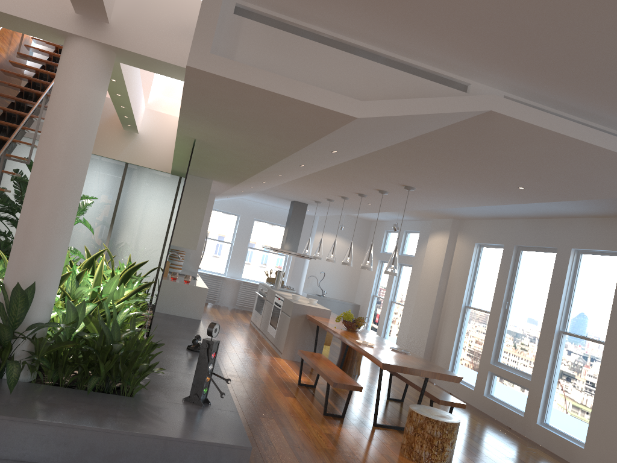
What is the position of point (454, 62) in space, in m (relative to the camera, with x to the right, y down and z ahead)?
(0.78, -0.90, 2.86)

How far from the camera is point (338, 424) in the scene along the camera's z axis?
5.24 metres

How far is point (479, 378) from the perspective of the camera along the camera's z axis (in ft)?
24.8

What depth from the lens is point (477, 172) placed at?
4448 millimetres

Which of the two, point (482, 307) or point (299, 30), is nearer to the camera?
point (299, 30)

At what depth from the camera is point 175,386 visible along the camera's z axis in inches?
156

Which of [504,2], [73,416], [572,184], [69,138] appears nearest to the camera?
[504,2]

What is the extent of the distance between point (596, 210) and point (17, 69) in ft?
23.6

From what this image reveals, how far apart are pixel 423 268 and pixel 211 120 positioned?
22.1 ft

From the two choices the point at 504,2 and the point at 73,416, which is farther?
the point at 73,416

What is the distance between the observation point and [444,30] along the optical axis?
99.6 inches

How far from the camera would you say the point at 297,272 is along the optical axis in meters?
12.8

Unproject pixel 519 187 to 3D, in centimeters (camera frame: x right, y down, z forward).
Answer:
(185, -38, 468)

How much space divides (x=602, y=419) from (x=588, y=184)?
2.85 metres

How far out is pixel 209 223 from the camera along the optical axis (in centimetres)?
1248

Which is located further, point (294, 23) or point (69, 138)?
point (69, 138)

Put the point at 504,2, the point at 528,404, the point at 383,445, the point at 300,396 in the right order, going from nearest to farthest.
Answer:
the point at 504,2 < the point at 383,445 < the point at 300,396 < the point at 528,404

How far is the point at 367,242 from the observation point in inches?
503

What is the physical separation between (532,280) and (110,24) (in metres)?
5.93

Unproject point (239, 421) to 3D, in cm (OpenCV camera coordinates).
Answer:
(-45, 125, 351)

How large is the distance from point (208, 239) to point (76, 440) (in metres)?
9.66

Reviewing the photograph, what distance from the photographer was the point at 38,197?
11.1ft

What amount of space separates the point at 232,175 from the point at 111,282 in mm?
2197
